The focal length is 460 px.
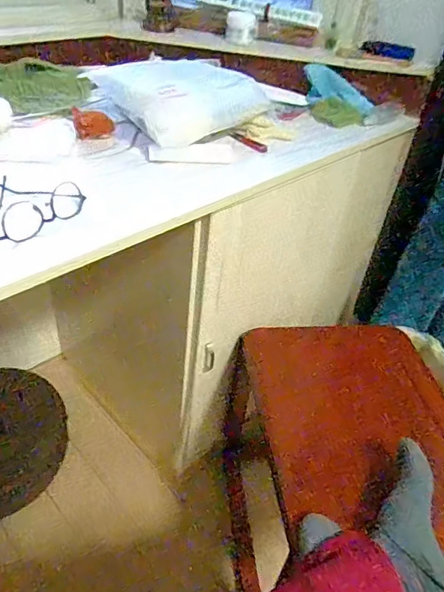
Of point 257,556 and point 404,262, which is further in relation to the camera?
point 404,262

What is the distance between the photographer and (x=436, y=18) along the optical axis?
0.95 m

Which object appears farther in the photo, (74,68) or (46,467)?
(46,467)

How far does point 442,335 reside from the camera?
4.318ft

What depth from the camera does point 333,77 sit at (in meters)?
1.04

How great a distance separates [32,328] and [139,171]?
0.86 meters

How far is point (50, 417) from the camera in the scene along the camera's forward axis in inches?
48.45

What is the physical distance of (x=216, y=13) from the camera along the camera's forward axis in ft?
3.46

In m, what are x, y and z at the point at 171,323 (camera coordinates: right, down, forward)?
(-0.156, 0.084, 1.421)

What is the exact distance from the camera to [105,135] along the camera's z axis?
0.81 metres

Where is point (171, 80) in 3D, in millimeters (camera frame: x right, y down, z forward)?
(-90, -382, 813)

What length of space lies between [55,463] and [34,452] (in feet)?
0.21

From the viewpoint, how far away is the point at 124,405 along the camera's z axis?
144.4cm

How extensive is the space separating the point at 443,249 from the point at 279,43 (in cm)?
63.8

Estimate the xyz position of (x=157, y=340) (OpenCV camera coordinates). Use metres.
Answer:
(-0.201, 0.136, 1.433)

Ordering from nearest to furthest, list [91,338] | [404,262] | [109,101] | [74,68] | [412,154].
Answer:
[109,101] < [74,68] < [412,154] < [404,262] < [91,338]

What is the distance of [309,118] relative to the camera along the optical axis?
0.98 metres

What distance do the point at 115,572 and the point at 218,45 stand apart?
4.335 feet

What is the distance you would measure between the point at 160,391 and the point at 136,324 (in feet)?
0.72

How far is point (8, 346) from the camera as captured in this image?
1.39m

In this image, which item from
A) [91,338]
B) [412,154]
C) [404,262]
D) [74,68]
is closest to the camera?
[74,68]

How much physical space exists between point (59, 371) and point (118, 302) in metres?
0.29

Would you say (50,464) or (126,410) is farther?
(126,410)
